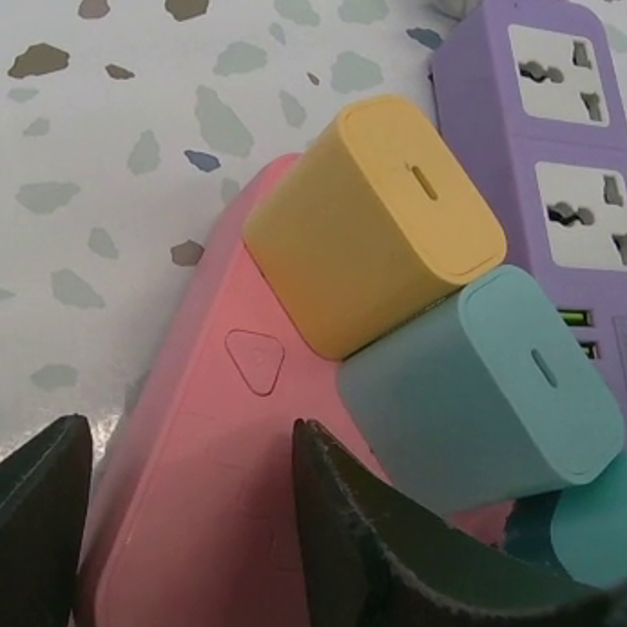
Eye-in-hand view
<question>If the gripper were directly over the plug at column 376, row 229 but should be over the pale blue adapter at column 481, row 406, which way should it shift to correct the error, right or left?
A) left B) right</question>
<answer>B)</answer>
<question>Someone sharing the camera's viewpoint is told to glance toward the pale blue adapter. With 12 o'clock straight ahead, should they glance nearer 3 o'clock or 9 o'clock?
A) 3 o'clock B) 9 o'clock</question>
<answer>A)</answer>
<question>If the image were displayed upside down on a monitor, which of the pale blue adapter or the plug would a viewer see further up the screen?
A) the pale blue adapter B) the plug</question>
<answer>A)</answer>
